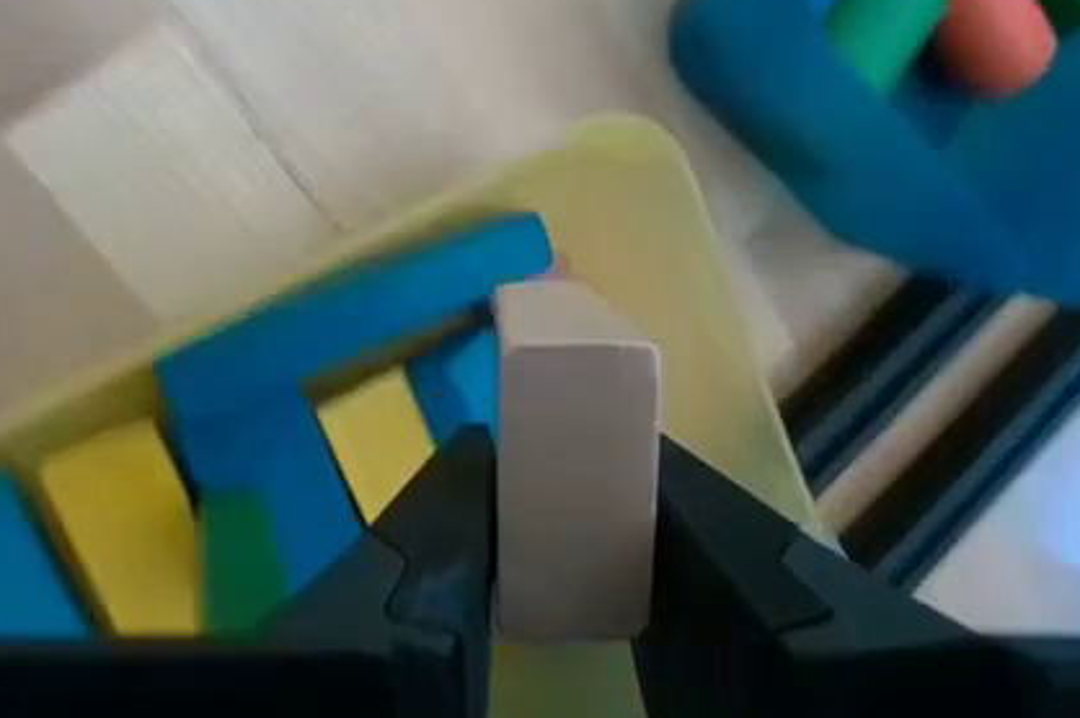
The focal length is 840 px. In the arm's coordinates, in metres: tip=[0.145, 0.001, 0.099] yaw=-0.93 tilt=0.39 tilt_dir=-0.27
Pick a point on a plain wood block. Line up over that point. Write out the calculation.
Plain wood block: pixel (577, 468)
Going straight down, the gripper lands at: (399, 349)
Offset right in the image ≈ -0.010 m (measured in the arm's xy plane; from this camera angle, the point appears right of the landing spot)
Offset up in the image ≈ 0.009 m (measured in the arm's xy plane; from this camera angle, the point appears below the landing spot)
Image right, in the arm's axes = (cos(yaw), sin(yaw)) = (cos(-0.93), sin(-0.93)) = (0.598, -0.802)
Image up, in the arm's axes = (-sin(yaw), cos(yaw)) = (0.802, 0.598)
Move = offset right × image right + offset up × image up = -0.010 × (0.598, -0.802) + 0.009 × (0.802, 0.598) = (0.001, 0.013) m
New position = tip + move = (0.145, 0.001) + (0.001, 0.013) = (0.146, 0.014) m
Length of the move = √(0.001² + 0.013²) = 0.013 m
Already lined up (within 0.02 m)? 0.013 < 0.02, so yes
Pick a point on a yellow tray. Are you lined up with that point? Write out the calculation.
Yellow tray: pixel (675, 223)
Going straight down, the gripper lands at: (399, 349)
Offset right in the image ≈ 0.050 m
Offset up in the image ≈ 0.030 m
Image right, in the arm's axes = (cos(yaw), sin(yaw)) = (cos(-0.93), sin(-0.93)) = (0.598, -0.802)
Image up, in the arm's axes = (-sin(yaw), cos(yaw)) = (0.802, 0.598)
Move = offset right × image right + offset up × image up = 0.050 × (0.598, -0.802) + 0.030 × (0.802, 0.598) = (0.054, -0.022) m
New position = tip + move = (0.145, 0.001) + (0.054, -0.022) = (0.199, -0.021) m
Length of the move = √(0.054² + (-0.022)²) = 0.058 m
Lined up (within 0.02 m)? 0.058 ≥ 0.02, so no
